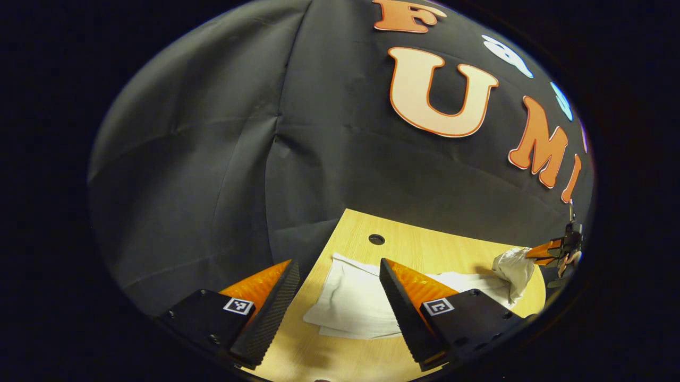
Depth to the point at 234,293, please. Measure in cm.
7.9 centimetres
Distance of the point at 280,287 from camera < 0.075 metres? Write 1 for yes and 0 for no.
0
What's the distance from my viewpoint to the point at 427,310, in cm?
5.9 centimetres
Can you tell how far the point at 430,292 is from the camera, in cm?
8.3 centimetres
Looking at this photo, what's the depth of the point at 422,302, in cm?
6.8 centimetres
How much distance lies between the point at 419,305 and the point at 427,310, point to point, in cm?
1.4 centimetres
